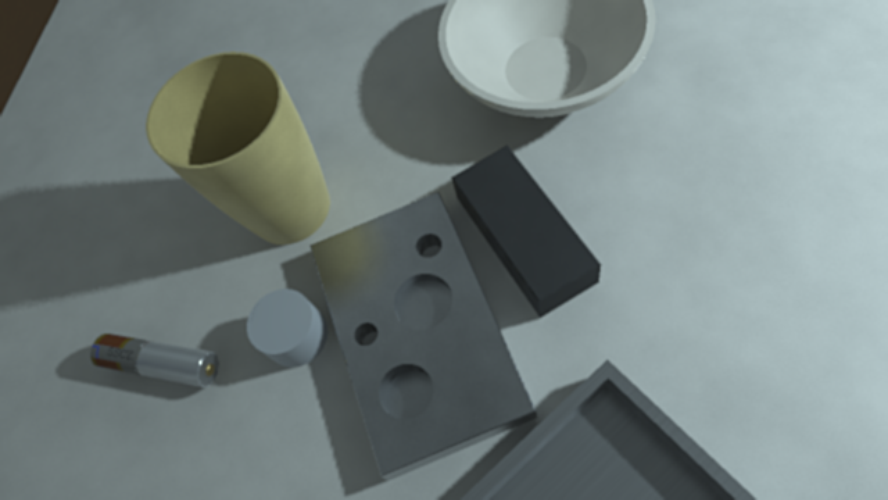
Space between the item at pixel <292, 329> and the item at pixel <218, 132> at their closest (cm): 3.5
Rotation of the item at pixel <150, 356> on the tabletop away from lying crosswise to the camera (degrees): 12
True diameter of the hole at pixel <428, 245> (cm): 1.4
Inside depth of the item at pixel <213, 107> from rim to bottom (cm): 8.9
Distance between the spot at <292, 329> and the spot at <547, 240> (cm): 13.2
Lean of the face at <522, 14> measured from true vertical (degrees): 49
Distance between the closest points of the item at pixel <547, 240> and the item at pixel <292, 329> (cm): 9.5
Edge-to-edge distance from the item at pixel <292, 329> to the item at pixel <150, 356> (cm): 2.4
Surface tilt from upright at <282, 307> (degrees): 90
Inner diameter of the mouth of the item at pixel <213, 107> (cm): 6.3
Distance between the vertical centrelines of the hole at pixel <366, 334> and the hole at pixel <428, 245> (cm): 5.6
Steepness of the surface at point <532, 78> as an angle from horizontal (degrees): 0
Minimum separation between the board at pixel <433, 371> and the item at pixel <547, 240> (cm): 0.8
